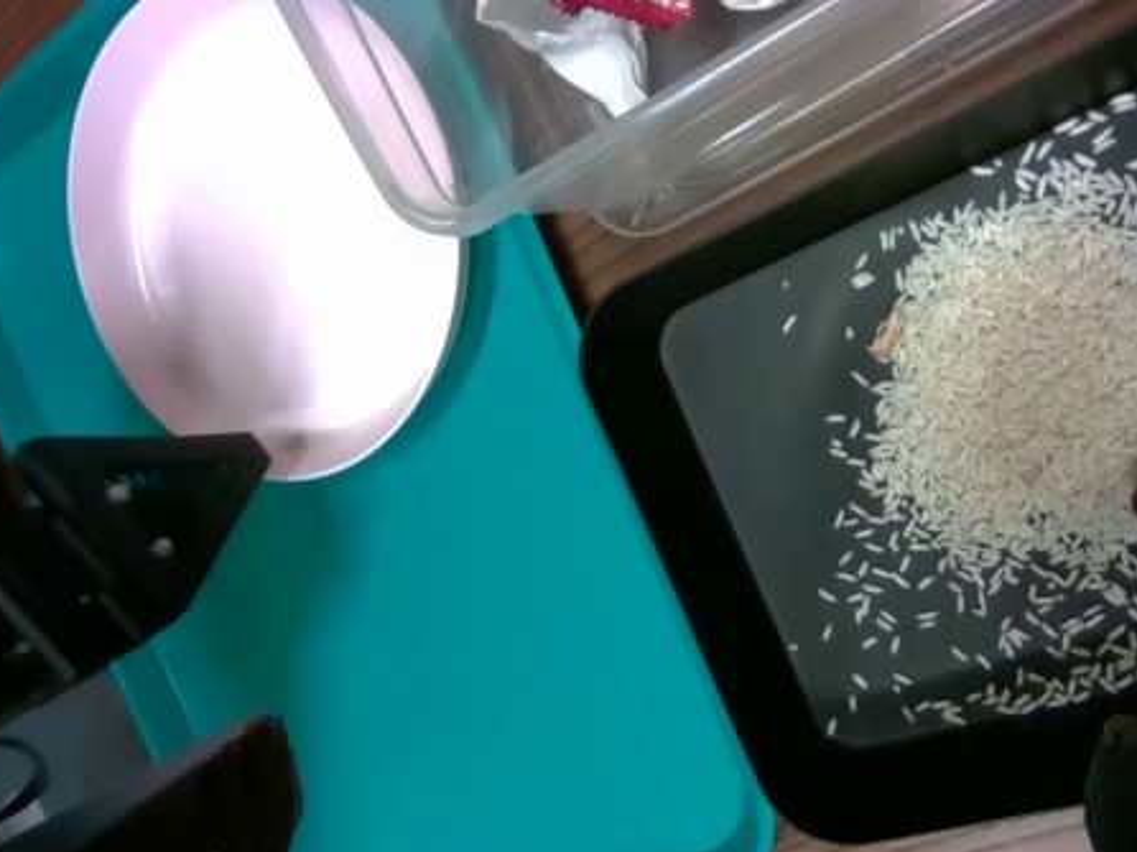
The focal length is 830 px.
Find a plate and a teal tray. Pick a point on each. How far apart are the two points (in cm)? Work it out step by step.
Plate: pixel (274, 297), depth ≈ 33.0 cm
Teal tray: pixel (432, 613), depth ≈ 34.3 cm
Difference across the image ≈ 14.2 cm
Depth difference = 34.3 - 33.0 = 1.3 cm
Straight-line distance = sqrt(difference across the image^2 + depth difference^2) = sqrt(14.2^2 + 1.3^2) = 14.3 cm
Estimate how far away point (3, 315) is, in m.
0.393
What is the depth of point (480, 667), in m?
0.341
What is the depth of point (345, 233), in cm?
31.3
